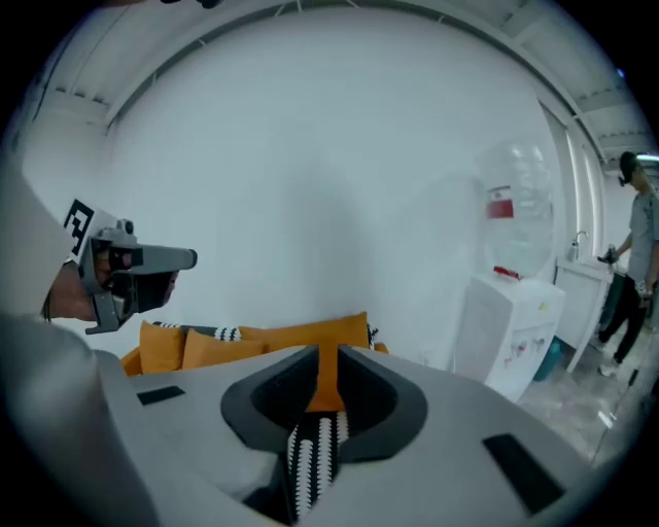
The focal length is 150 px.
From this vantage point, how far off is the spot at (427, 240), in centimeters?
64.1 cm
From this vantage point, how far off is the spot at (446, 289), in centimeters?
66.7 cm
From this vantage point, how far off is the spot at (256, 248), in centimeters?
69.4 cm
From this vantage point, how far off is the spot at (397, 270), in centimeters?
67.2 cm
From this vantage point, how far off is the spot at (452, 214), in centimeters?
61.1 cm
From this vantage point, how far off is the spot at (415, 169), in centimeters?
59.2 cm
